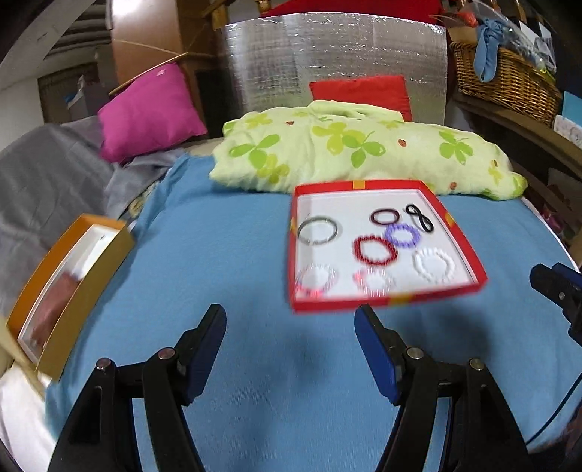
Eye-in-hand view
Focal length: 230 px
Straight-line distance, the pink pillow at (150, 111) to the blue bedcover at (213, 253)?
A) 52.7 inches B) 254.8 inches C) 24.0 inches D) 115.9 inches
C
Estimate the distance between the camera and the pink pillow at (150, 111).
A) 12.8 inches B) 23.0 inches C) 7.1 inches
B
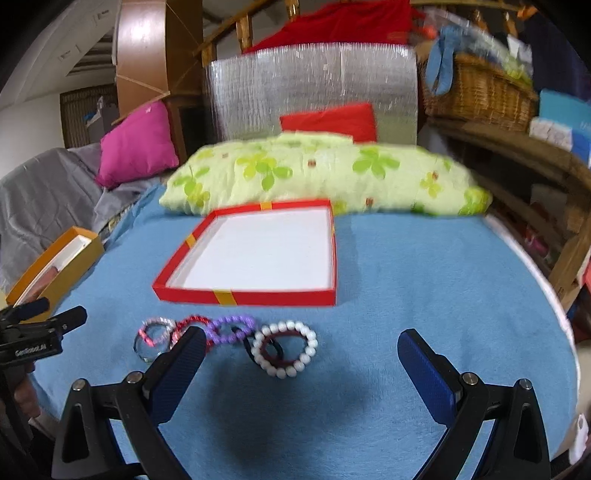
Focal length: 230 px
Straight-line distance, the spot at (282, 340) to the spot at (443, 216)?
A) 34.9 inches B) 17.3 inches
B
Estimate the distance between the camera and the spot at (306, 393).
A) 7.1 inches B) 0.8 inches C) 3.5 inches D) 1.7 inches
A
